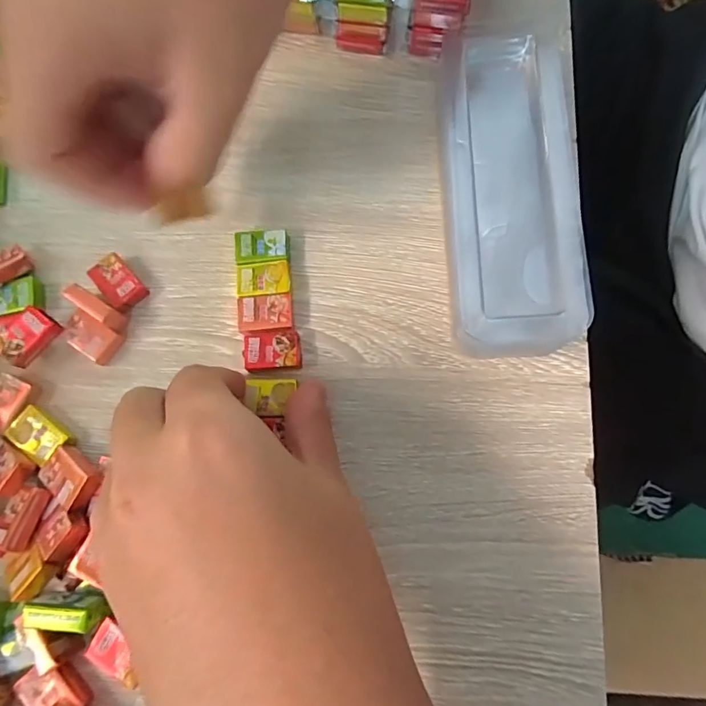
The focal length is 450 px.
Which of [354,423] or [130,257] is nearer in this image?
[354,423]

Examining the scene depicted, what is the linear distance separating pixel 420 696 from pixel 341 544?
0.04m

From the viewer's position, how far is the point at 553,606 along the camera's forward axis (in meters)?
0.19

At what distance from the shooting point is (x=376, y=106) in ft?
0.79

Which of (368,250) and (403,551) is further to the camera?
(368,250)

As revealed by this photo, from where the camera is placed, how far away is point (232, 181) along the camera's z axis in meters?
0.24

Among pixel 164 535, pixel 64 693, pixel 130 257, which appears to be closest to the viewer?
pixel 164 535

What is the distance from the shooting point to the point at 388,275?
220 millimetres

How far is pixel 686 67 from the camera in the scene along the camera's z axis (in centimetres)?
40.1

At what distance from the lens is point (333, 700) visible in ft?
0.34

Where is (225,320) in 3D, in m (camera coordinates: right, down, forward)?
(-0.062, -0.016, 0.219)

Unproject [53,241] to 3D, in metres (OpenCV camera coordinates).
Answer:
(-0.155, -0.058, 0.233)

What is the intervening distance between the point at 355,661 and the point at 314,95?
25.7 cm

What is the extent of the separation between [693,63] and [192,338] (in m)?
0.49

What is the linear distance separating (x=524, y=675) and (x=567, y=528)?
6.0 cm

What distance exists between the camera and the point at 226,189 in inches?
9.36

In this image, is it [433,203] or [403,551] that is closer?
[403,551]

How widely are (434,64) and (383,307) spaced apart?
142 millimetres

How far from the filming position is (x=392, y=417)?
0.21 meters

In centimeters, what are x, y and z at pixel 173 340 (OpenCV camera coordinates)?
(-8.7, -0.6, 21.8)

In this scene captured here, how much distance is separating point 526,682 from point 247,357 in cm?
17.8

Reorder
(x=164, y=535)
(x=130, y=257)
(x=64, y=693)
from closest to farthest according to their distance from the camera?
(x=164, y=535) → (x=64, y=693) → (x=130, y=257)

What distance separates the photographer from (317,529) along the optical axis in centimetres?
12.4
